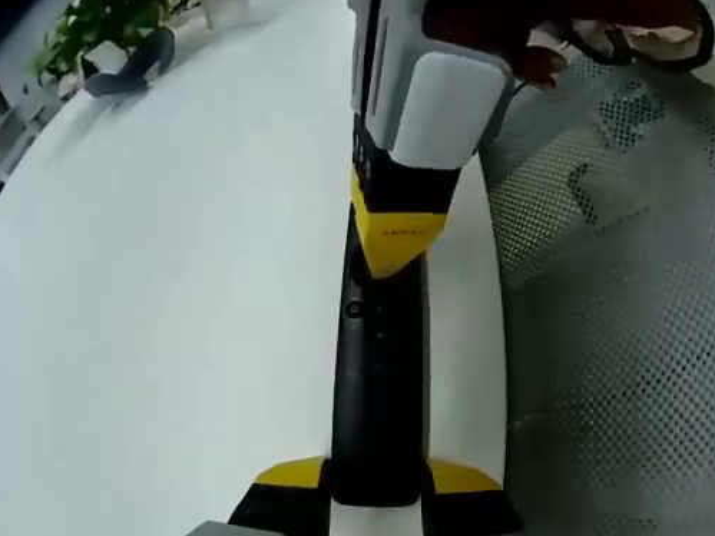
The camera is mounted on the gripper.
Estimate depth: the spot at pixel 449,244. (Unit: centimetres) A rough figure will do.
17
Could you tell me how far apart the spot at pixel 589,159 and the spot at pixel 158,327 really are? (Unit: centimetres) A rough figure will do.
26
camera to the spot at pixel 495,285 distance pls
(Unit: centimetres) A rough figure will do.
15
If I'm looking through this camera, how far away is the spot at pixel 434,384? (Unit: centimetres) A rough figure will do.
13
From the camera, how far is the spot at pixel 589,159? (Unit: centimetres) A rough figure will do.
12
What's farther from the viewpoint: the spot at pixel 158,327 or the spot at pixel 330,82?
spot at pixel 330,82
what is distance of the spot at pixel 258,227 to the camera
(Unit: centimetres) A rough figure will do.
18
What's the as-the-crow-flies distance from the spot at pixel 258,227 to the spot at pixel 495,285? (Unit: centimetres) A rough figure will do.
14
